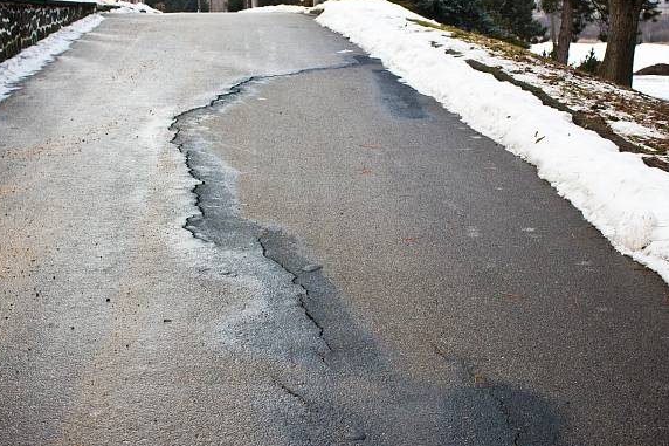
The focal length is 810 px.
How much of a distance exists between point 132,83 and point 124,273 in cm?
610

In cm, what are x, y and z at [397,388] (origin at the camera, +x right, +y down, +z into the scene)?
(24, 64, 315)

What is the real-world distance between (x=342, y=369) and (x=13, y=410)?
1.25m

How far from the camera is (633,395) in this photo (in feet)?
10.3

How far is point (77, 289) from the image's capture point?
13.3 feet

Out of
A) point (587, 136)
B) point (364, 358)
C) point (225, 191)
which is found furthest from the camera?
point (587, 136)

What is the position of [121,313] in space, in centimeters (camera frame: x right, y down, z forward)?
(-100, 42, 380)

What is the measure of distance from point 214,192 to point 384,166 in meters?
1.52

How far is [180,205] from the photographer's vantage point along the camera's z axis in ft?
17.7

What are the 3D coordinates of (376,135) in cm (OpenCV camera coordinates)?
(39, -83, 765)

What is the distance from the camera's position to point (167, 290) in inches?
160

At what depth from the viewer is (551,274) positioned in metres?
4.38

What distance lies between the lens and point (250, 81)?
33.8 ft

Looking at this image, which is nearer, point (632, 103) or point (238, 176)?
point (238, 176)

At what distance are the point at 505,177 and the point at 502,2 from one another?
43.3 metres

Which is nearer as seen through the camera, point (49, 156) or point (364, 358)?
point (364, 358)

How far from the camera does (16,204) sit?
5.39 metres

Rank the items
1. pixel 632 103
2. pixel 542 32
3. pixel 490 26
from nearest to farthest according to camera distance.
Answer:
1. pixel 632 103
2. pixel 490 26
3. pixel 542 32

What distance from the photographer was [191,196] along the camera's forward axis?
18.4 feet

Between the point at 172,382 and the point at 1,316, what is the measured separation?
1083 mm

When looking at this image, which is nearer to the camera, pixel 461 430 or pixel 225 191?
pixel 461 430

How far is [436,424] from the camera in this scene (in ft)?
9.53

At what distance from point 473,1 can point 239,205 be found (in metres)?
21.4
